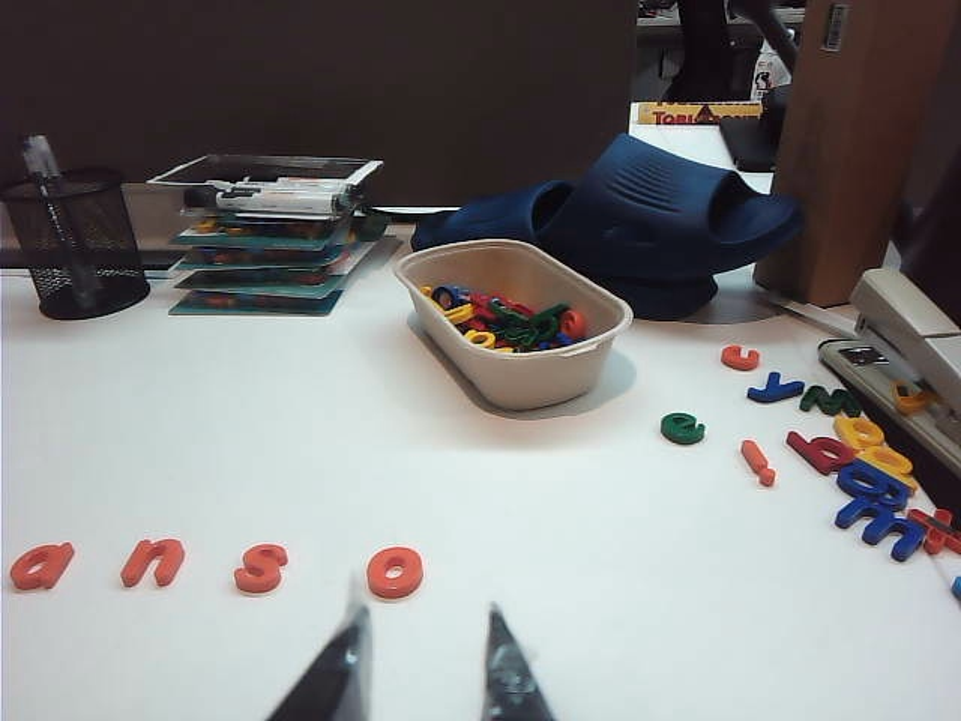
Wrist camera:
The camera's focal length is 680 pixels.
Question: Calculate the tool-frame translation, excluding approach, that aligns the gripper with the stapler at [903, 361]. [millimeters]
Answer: Shift 243 mm right and 128 mm down.

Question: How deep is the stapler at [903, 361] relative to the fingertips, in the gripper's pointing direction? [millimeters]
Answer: Still 282 mm.

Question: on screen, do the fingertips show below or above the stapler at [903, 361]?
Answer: In the camera image, the fingertips are below the stapler at [903, 361].

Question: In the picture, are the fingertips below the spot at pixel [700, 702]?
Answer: No.

